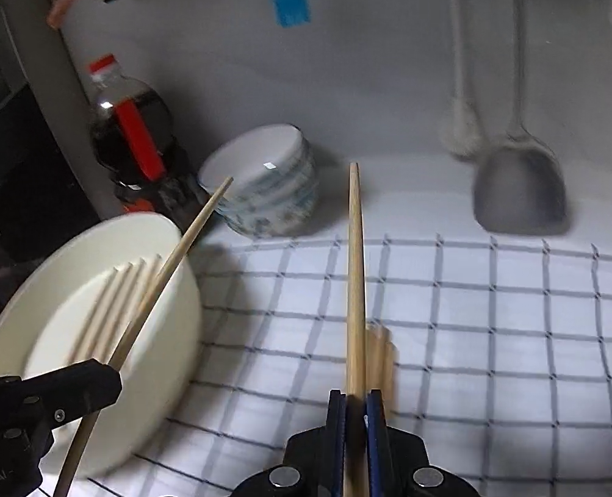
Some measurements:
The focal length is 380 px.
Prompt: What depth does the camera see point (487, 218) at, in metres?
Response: Estimated at 0.316 metres.

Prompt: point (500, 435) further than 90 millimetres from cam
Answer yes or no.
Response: yes

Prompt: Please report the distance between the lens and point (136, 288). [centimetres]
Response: 37.9 centimetres or so.

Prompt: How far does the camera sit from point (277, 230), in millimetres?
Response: The depth is 381 millimetres.

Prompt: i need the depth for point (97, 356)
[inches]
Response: It's about 12.4 inches away.

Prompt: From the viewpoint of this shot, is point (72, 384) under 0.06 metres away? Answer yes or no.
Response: no

